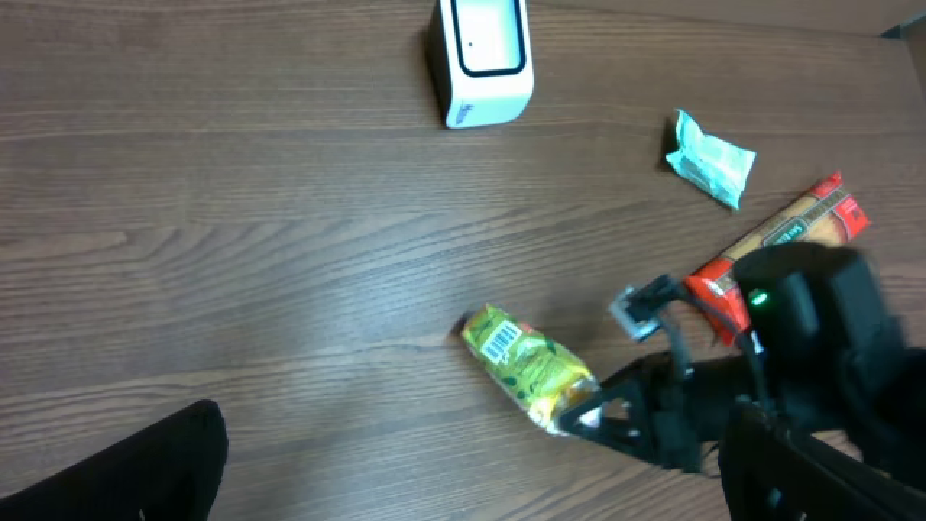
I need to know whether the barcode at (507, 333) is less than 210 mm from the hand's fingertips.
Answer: Nope
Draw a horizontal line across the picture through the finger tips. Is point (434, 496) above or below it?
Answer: Below
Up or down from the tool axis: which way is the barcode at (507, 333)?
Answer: Down
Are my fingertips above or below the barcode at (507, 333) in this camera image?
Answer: Below
